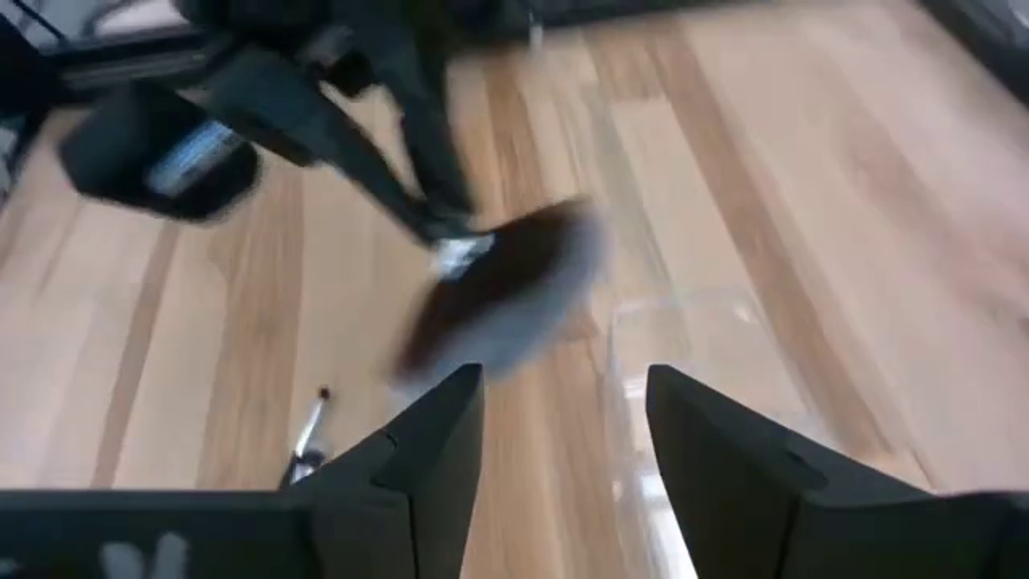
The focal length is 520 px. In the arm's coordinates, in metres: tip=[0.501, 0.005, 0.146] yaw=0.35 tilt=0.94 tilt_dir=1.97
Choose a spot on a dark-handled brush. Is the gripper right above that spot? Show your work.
Dark-handled brush: pixel (494, 311)
Where the gripper would land: (560, 515)
Offset right in the image ≈ -0.018 m
Offset up in the image ≈ 0.025 m
Image right, in the arm's axes = (cos(yaw), sin(yaw)) = (cos(0.35), sin(0.35)) = (0.939, 0.343)
Image up, in the arm's axes = (-sin(yaw), cos(yaw)) = (-0.343, 0.939)
Move = offset right × image right + offset up × image up = -0.018 × (0.939, 0.343) + 0.025 × (-0.343, 0.939) = (-0.025, 0.017) m
Target = tip + move = (0.501, 0.005) + (-0.025, 0.017) = (0.476, 0.022) m
Distance to move = √((-0.025)² + 0.017²) = 0.030 m
Lined up (within 0.02 m)? 0.030 ≥ 0.02, so no
